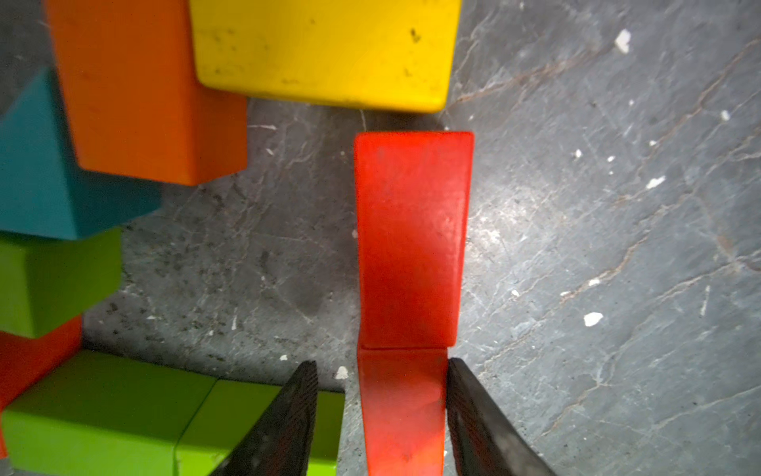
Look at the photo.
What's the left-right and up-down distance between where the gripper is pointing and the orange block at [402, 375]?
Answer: Right: 0.7 centimeters, up: 1.1 centimeters
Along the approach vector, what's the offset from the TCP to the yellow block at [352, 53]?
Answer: ~0.7 centimeters
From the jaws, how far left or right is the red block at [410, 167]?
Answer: Right: 0.8 centimeters
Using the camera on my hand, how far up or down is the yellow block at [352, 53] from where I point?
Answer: Up: 9.4 centimeters
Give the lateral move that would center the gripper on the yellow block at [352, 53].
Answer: Left: 0.6 centimeters
